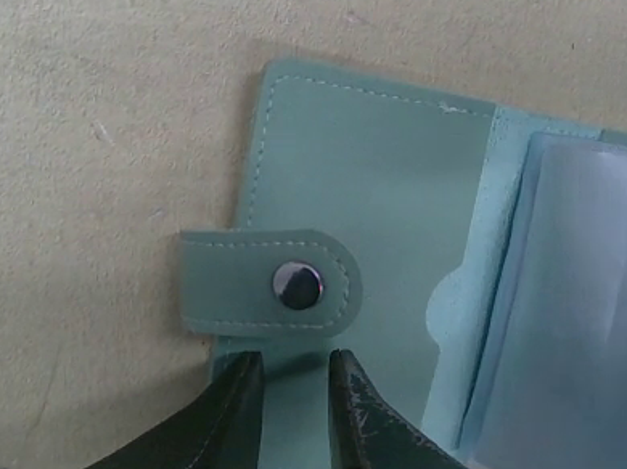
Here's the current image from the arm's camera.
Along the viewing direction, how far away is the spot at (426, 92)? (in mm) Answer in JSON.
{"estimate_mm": 154}

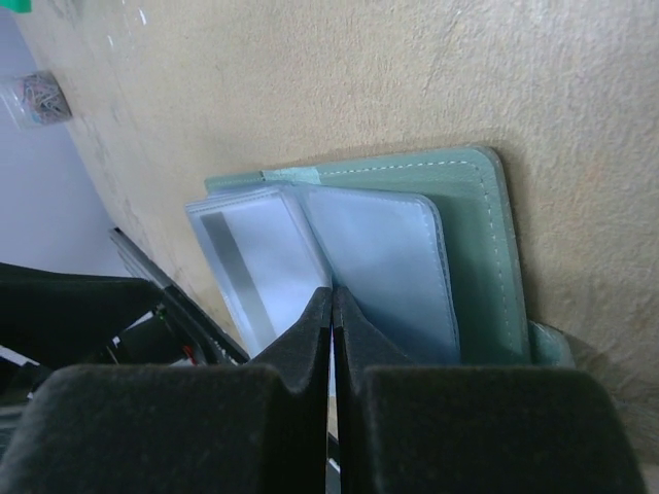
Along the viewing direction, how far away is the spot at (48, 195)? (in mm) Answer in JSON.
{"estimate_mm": 603}

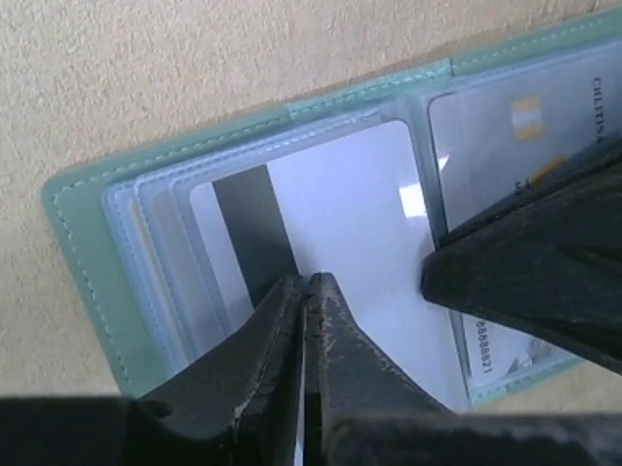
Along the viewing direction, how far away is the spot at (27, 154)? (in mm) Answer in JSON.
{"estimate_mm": 140}

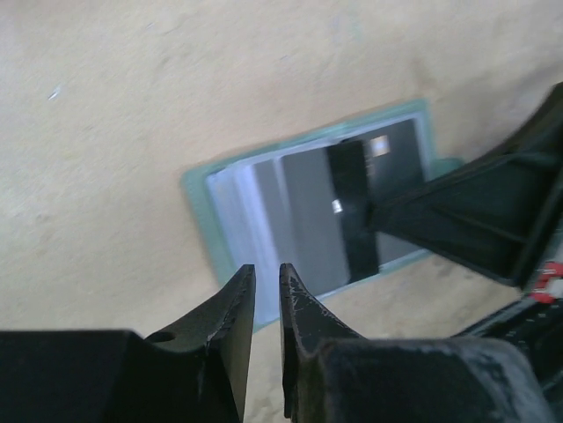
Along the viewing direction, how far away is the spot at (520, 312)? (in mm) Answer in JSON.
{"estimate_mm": 285}

